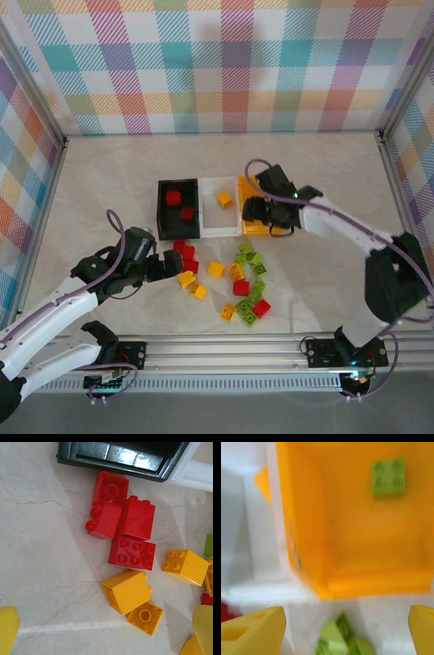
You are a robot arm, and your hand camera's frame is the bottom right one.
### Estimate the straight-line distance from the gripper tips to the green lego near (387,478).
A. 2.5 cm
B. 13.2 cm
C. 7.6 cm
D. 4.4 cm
B. 13.2 cm

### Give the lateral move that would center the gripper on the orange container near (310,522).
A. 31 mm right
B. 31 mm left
B. 31 mm left

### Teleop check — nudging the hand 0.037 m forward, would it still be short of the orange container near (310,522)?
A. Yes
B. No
A. Yes

